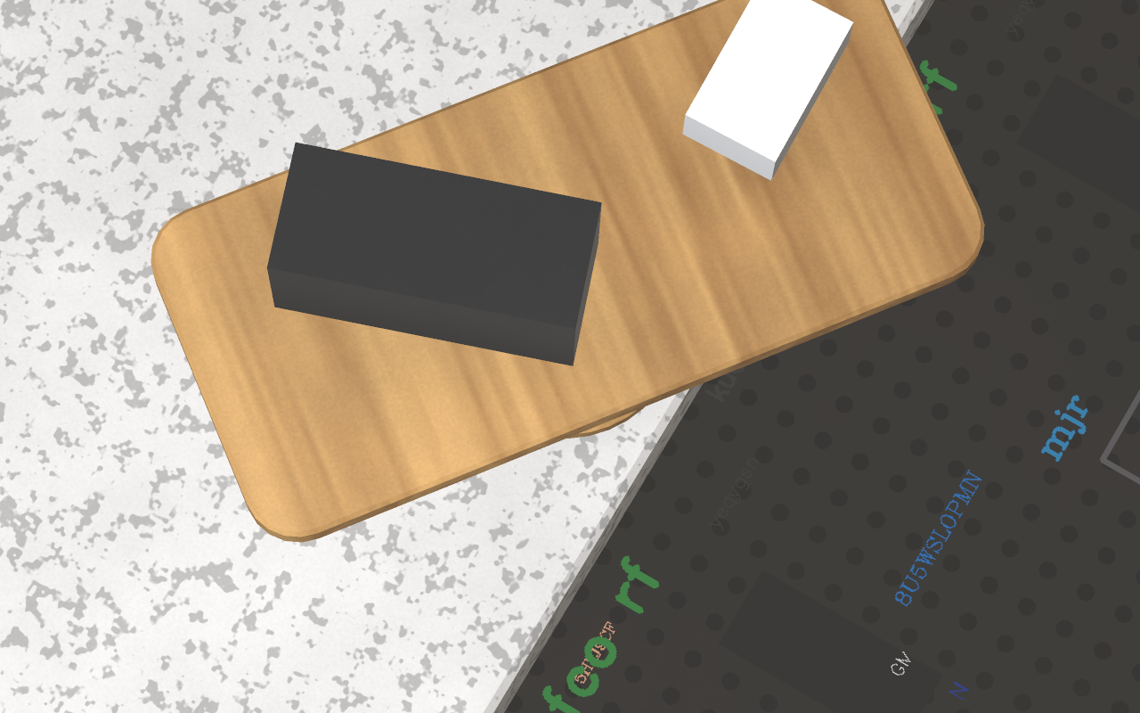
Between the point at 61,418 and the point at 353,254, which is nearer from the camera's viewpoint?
the point at 353,254

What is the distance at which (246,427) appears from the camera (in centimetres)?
99.0

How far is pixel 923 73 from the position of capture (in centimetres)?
191.8

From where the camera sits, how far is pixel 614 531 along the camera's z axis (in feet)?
6.115

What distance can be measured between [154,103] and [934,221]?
0.212m

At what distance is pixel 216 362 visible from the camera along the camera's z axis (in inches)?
39.12

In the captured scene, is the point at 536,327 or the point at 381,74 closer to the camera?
the point at 536,327

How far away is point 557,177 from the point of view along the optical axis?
3.301 ft

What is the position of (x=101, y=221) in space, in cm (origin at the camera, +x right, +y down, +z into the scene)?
(-11.9, -3.4, 108.3)

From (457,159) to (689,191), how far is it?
55mm

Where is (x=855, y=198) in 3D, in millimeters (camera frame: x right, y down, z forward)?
(67, -37, 1006)

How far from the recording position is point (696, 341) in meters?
0.997

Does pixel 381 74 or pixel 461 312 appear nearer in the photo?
pixel 461 312

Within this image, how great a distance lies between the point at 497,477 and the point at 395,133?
0.343ft

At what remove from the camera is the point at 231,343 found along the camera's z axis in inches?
39.17

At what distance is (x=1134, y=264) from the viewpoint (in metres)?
1.898

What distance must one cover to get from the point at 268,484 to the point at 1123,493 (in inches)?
36.97
